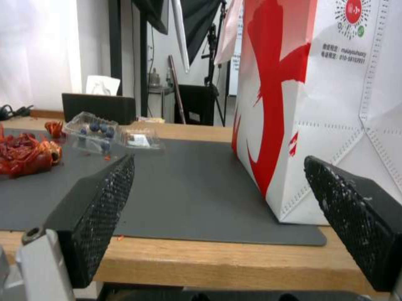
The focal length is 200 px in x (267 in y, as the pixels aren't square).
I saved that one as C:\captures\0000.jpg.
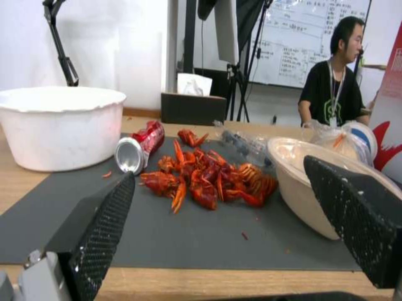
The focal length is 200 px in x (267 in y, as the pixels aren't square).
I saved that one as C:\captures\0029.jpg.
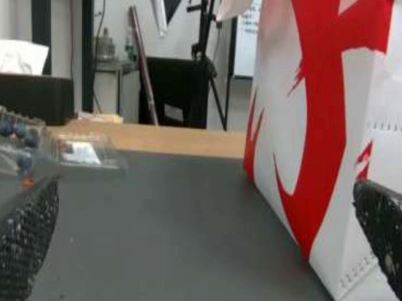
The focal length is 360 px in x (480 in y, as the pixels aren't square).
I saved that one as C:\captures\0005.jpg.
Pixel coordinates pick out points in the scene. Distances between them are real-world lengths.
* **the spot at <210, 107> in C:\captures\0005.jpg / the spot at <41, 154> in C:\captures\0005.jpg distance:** 2266 mm
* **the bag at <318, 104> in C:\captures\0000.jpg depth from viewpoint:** 224 mm
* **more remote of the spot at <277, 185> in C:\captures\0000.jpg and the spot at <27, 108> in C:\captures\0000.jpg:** the spot at <27, 108> in C:\captures\0000.jpg
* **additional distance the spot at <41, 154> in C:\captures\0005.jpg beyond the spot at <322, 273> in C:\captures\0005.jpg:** 185 mm
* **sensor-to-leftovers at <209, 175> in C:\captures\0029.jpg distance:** 354 mm
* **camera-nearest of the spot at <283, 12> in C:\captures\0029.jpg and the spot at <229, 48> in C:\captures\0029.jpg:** the spot at <229, 48> in C:\captures\0029.jpg
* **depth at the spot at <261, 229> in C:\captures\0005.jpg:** 348 mm
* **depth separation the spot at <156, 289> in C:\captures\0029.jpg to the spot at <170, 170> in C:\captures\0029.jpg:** 185 mm
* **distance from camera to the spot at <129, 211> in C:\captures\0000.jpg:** 257 mm
